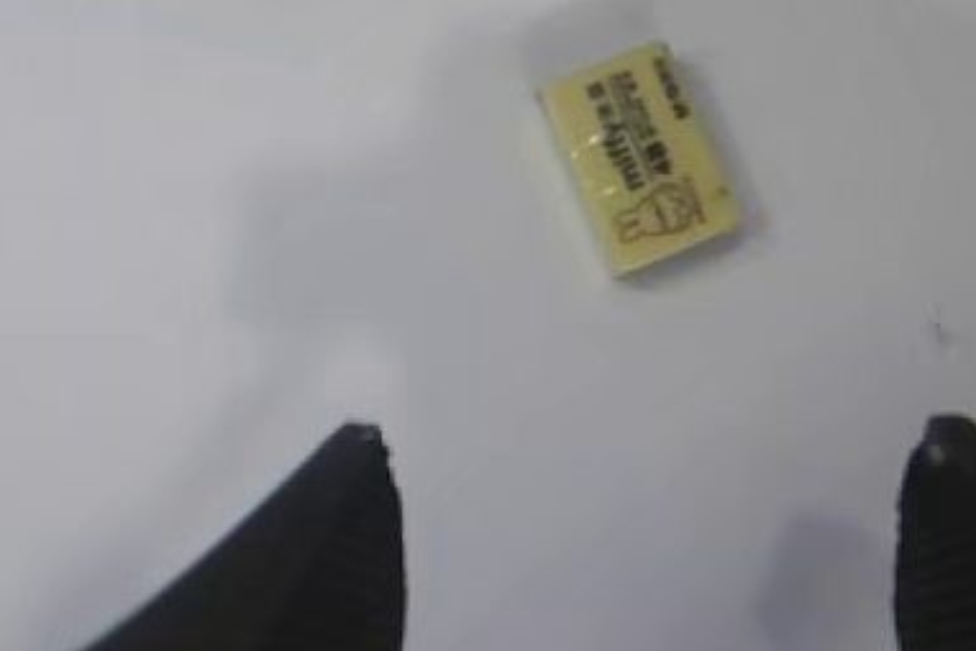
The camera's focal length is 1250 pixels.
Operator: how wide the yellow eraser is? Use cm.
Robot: 2.3 cm
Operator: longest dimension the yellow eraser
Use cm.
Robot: 3.3 cm
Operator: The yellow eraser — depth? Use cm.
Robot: 19.5 cm
